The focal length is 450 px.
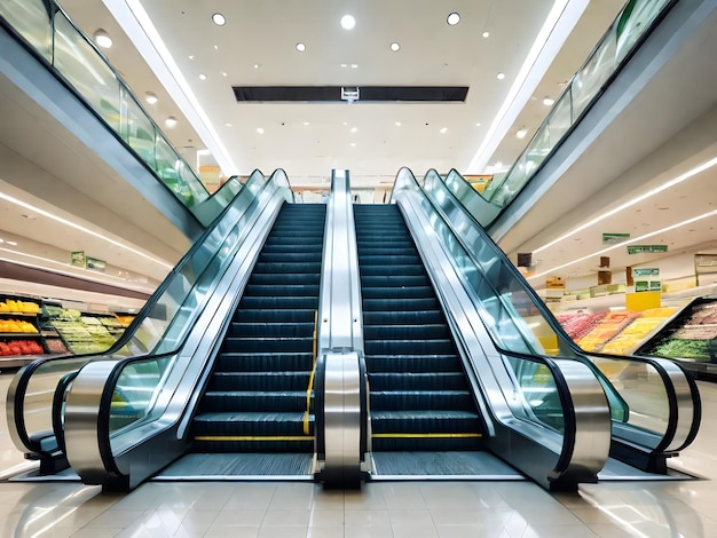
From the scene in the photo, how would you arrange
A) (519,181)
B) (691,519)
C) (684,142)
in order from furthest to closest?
(519,181) → (684,142) → (691,519)

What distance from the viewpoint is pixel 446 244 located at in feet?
22.5

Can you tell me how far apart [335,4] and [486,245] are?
7554 millimetres

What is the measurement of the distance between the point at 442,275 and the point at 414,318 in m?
0.87

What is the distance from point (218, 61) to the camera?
12008 mm

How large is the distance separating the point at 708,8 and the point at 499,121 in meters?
11.7

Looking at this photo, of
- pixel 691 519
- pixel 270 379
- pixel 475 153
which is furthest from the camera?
pixel 475 153

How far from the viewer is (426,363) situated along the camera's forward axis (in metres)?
4.70

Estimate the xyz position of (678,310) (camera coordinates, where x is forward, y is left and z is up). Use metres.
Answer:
(9.86, -6.99, -0.91)

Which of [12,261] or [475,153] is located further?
[475,153]

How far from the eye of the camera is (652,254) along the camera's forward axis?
1511cm

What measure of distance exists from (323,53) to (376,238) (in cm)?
651

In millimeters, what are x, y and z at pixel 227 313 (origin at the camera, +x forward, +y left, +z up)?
(5172, 1502, -505)

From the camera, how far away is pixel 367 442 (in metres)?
3.16

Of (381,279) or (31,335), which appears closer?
(381,279)

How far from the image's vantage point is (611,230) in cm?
1141

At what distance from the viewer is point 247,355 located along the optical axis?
4.68m

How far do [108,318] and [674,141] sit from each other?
15202 millimetres

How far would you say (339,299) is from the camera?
512 cm

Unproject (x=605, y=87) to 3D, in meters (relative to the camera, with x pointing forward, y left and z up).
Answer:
(6.18, -3.38, 2.49)

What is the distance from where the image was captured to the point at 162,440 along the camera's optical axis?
130 inches

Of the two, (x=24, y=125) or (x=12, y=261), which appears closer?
(x=24, y=125)

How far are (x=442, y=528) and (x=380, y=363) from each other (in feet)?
7.48
